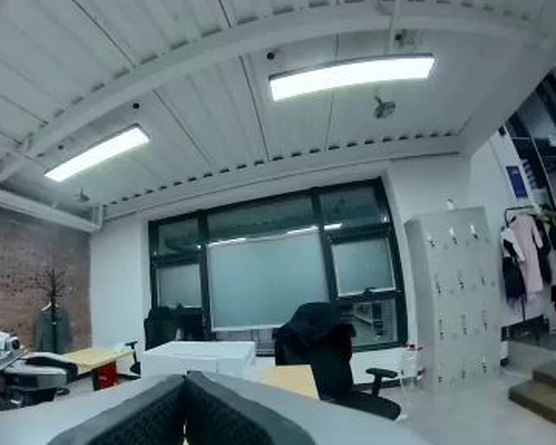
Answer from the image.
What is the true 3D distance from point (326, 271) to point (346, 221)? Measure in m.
0.7 meters
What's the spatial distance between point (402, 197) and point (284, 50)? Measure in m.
2.2 meters
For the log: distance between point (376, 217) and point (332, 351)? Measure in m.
2.2 meters
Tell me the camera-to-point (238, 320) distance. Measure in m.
3.2 meters
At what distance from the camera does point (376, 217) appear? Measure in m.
3.4 meters
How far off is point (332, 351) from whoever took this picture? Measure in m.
1.6 meters
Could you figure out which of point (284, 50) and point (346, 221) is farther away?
point (346, 221)
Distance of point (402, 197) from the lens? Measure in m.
3.1 meters
